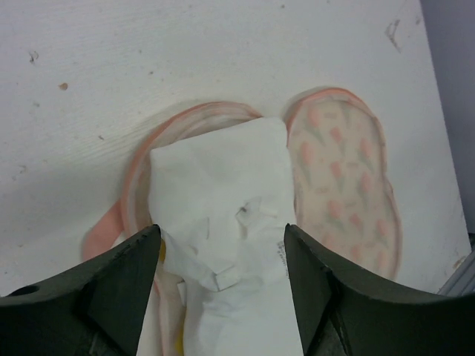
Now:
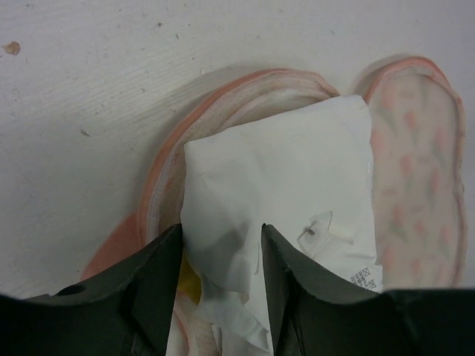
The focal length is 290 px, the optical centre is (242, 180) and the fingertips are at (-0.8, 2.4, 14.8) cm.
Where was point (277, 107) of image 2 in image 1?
[214, 126]
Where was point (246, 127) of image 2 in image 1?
[190, 140]
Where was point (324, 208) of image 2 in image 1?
[254, 193]
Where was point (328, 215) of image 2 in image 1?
[258, 199]
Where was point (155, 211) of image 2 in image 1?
[133, 195]
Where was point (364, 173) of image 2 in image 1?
[282, 169]
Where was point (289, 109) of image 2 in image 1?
[222, 127]
